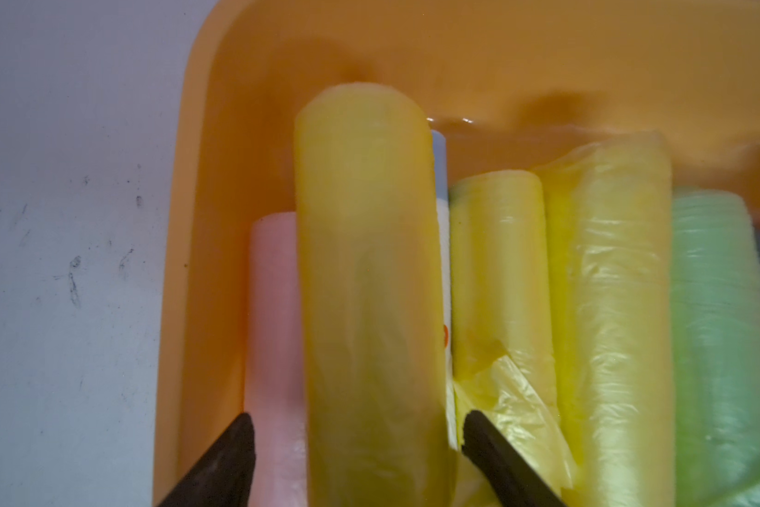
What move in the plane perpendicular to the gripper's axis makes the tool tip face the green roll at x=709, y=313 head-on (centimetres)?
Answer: 15.3 cm right, 0.8 cm up
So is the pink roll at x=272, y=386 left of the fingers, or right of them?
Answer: left
